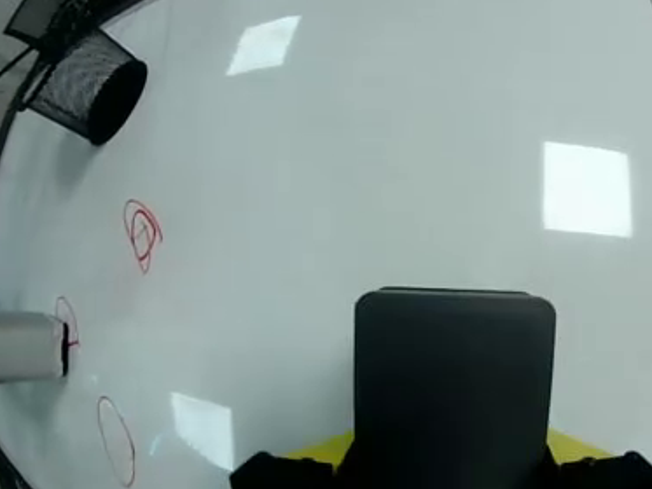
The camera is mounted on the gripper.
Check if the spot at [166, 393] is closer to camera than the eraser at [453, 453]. no
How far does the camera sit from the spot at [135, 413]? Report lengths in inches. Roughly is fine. Estimated at 8 in.
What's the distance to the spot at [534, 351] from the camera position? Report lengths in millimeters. 74 mm, roughly.
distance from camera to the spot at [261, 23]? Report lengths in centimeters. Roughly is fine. Approximately 24 cm.
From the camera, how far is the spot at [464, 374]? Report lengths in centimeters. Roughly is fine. Estimated at 8 cm.
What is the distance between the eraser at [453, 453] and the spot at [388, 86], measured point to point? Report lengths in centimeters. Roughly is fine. approx 18 cm
